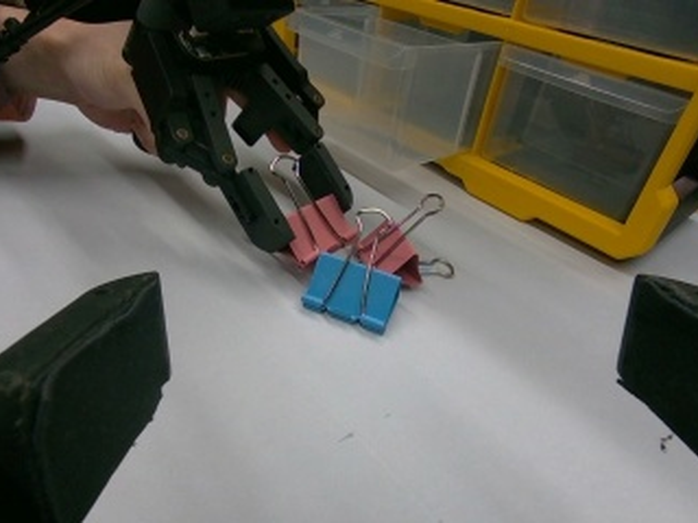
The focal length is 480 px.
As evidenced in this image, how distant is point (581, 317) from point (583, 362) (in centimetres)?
3.6

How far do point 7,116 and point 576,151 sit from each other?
36.4 cm

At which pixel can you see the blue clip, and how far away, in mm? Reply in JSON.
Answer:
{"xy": [352, 293], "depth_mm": 223}

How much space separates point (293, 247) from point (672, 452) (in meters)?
0.18

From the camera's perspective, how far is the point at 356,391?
0.19m

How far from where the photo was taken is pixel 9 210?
10.37 inches

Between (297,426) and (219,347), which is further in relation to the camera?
(219,347)

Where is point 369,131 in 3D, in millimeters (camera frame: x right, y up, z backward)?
(14, 87, -319)

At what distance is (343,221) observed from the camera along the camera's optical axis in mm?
255

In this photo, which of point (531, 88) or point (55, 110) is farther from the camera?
point (55, 110)

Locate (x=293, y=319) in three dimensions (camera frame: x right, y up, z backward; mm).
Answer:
(-26, -27, -221)

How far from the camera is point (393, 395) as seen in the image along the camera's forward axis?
192 millimetres

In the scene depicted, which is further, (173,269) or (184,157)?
(173,269)

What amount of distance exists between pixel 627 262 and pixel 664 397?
0.26 m

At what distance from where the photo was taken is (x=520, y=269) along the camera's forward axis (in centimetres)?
28.3

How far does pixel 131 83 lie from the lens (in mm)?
246

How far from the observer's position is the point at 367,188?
34.5 cm

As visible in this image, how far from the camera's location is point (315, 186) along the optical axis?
0.26 metres
